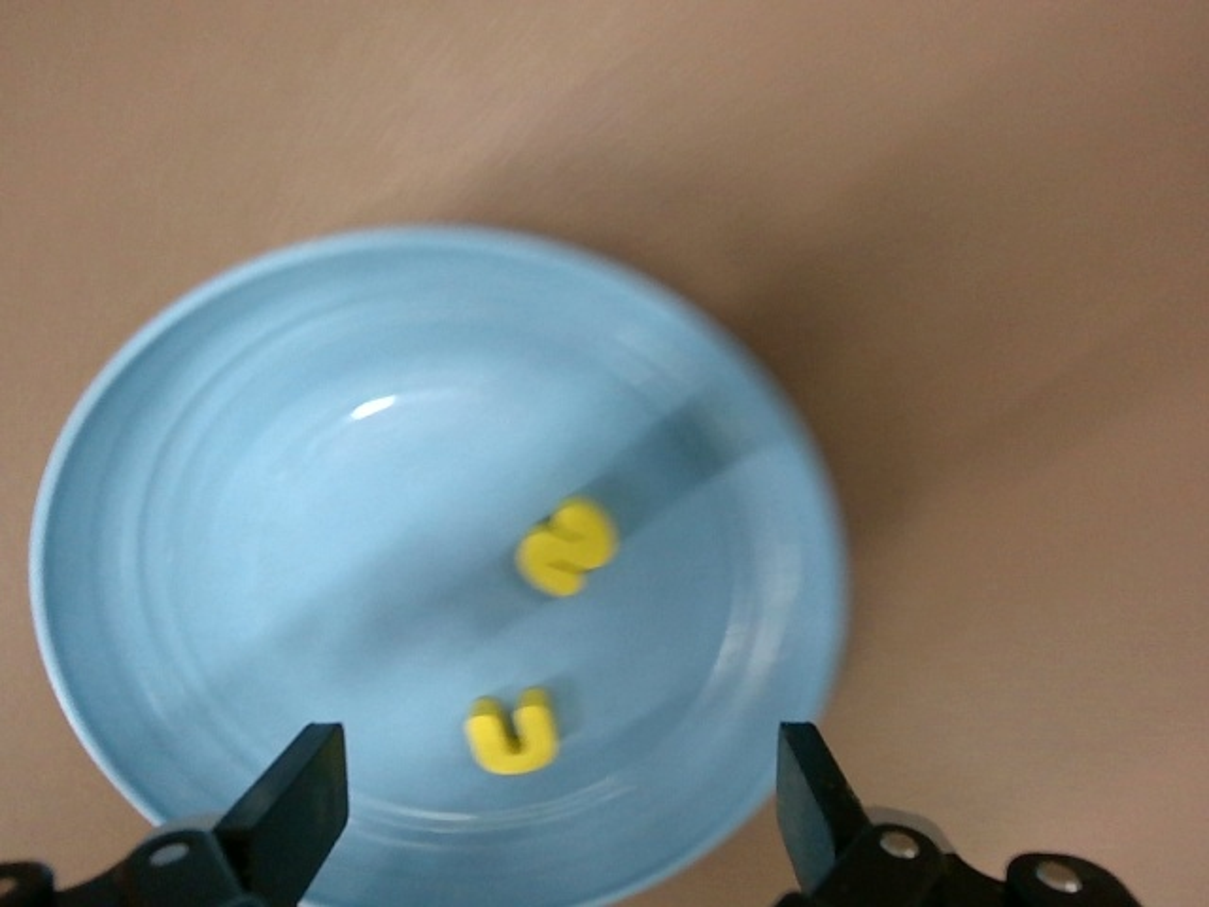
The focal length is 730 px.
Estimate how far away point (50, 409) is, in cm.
18.0
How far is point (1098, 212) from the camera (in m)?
0.181
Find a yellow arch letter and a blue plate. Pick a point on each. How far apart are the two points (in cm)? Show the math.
Yellow arch letter: pixel (514, 732), depth ≈ 21.0 cm
Blue plate: pixel (282, 492), depth ≈ 18.3 cm
Gap in the image plane ≈ 8.9 cm
Depth gap = 21.0 - 18.3 = 2.7 cm
Straight-line distance = √(gap in the image plane² + depth gap²) = √(8.9² + 2.7²) = 9.3 cm
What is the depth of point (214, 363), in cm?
16.6
